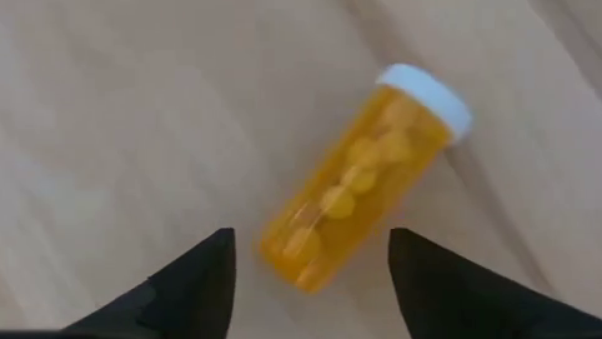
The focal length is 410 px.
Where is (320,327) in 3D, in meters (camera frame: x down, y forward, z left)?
(0.048, 0.122, -0.006)

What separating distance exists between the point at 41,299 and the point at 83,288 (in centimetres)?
1.5

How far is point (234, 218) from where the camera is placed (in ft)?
0.409

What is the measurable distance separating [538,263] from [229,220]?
93 mm

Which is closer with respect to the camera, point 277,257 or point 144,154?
point 277,257

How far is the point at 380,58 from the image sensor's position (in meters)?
0.126

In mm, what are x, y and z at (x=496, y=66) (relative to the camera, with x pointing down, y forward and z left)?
(-31, 125, -59)

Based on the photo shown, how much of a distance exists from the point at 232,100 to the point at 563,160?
0.331ft

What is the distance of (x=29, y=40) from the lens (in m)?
0.130

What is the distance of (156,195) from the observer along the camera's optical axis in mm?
126

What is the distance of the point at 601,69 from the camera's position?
125mm

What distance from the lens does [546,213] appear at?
0.402ft

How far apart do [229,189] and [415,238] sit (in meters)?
0.057

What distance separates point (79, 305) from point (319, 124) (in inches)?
3.78

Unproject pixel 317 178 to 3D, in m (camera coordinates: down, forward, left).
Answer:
(0.002, 0.109, -0.004)

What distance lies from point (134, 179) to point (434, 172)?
93 millimetres

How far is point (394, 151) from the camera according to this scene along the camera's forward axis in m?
0.104

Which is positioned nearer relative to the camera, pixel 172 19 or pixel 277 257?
pixel 277 257

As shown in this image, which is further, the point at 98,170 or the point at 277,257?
the point at 98,170

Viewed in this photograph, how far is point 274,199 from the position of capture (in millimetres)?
125

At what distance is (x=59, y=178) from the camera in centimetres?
12.7
